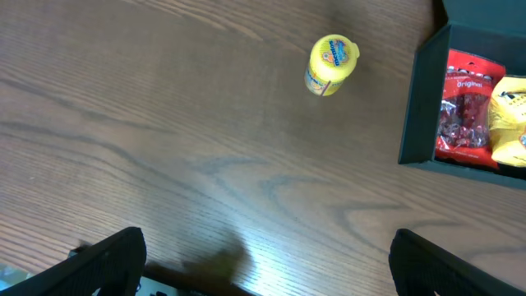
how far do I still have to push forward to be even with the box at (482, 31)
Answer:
about 29.0cm
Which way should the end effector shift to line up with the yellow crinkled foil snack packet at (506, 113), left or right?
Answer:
right
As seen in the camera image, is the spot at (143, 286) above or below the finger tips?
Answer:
below
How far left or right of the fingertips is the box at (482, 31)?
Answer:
right by 27.2cm
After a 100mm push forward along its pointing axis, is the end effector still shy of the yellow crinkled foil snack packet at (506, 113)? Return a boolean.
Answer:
true
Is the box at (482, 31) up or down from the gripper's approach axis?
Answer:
up
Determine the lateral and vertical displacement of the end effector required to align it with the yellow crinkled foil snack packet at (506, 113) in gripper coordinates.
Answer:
right by 33.4cm, down by 4.6cm
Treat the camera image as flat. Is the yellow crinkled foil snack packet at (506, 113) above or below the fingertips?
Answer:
above
